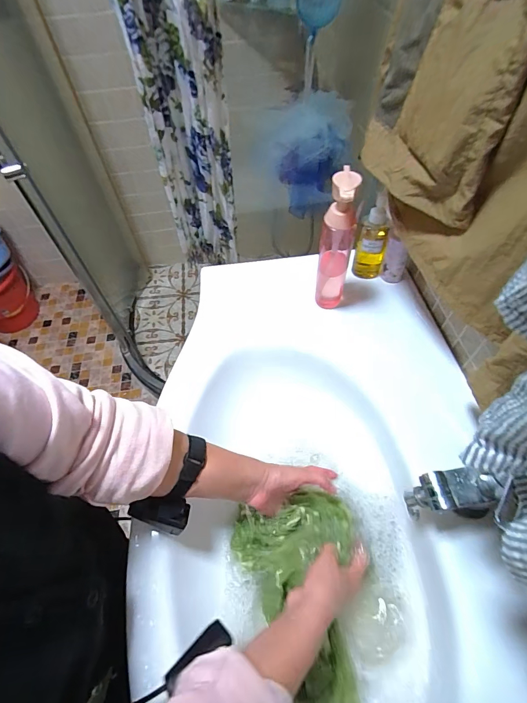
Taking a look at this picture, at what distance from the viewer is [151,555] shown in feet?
1.44

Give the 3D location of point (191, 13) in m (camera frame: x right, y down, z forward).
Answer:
(-0.093, -0.442, 0.453)

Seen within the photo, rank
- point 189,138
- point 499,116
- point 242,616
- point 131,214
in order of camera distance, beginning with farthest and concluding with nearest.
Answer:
1. point 131,214
2. point 189,138
3. point 242,616
4. point 499,116

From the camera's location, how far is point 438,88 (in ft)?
1.22

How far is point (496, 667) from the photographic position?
0.38 meters

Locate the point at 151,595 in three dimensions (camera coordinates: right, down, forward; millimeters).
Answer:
(-134, 292, 416)

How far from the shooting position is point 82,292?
2.08m

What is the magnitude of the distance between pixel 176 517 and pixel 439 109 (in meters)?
0.54

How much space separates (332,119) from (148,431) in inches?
27.82

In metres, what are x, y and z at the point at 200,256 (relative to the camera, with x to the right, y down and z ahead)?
(-0.140, -0.211, 0.771)

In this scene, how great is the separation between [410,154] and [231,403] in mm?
453

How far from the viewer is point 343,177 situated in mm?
488

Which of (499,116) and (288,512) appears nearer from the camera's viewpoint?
(499,116)

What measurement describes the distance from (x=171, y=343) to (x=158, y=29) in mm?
1363

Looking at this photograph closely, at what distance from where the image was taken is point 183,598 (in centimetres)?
42.9

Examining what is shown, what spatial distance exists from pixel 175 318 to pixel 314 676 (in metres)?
1.61

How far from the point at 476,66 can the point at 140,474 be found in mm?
516

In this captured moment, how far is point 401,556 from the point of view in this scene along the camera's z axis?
49.9cm

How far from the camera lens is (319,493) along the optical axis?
54.5 centimetres

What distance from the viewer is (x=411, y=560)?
0.49 metres

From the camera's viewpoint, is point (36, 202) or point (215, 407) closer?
point (215, 407)

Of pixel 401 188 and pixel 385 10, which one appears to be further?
pixel 385 10

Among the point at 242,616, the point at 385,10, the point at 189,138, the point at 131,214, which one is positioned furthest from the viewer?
the point at 131,214
